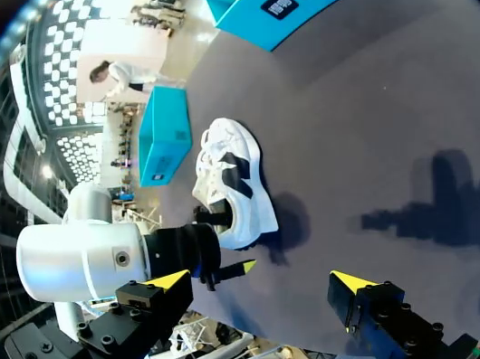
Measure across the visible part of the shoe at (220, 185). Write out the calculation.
Real size ≈ 13.5 cm
Opposite edges: (192, 192), (259, 176)
Size in pixels = √((259 − 192)² + (192 − 176)²) = 69 px
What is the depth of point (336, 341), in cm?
27.6
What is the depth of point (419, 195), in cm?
17.9
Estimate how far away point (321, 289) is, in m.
0.30
